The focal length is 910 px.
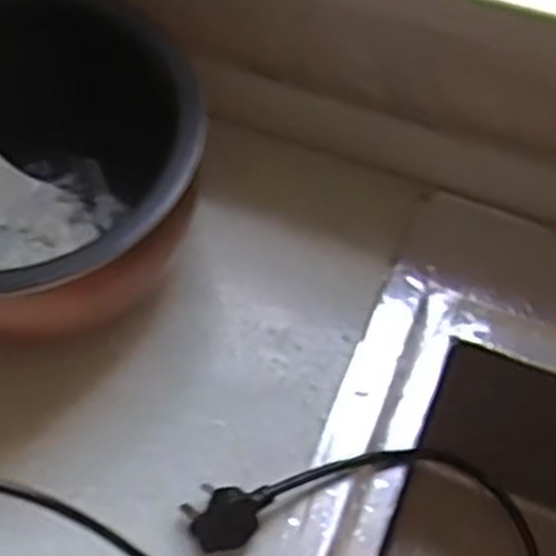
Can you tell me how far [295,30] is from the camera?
551 millimetres

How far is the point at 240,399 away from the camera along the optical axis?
52.9 cm

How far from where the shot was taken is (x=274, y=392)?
1.745ft

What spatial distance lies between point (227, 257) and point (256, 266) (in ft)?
0.06

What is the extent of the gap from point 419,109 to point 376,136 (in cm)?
3.4

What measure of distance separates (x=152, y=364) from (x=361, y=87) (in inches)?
8.55

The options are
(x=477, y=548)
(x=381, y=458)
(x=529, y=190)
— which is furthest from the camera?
(x=477, y=548)

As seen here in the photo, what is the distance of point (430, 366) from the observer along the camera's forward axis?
550 millimetres

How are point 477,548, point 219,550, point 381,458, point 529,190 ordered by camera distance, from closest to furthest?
point 219,550
point 381,458
point 529,190
point 477,548

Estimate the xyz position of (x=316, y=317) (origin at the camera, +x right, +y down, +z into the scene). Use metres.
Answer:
(0.023, 0.024, 0.558)

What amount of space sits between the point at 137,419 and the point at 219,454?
0.171 ft

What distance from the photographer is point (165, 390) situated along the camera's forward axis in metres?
0.53

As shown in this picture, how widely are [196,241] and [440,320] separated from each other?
15.7 cm

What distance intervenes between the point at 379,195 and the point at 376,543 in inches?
8.75

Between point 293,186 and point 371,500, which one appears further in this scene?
point 293,186

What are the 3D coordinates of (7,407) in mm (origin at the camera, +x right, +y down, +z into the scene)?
(-155, 75, 514)

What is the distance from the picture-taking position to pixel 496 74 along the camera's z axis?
52.0 centimetres

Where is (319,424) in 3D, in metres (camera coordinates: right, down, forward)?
(0.023, 0.084, 0.528)

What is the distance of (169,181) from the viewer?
1.512 ft

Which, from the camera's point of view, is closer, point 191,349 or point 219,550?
point 219,550

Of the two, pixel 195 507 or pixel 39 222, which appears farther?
pixel 39 222

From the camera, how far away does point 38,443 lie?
507 millimetres

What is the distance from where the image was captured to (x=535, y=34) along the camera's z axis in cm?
47.5
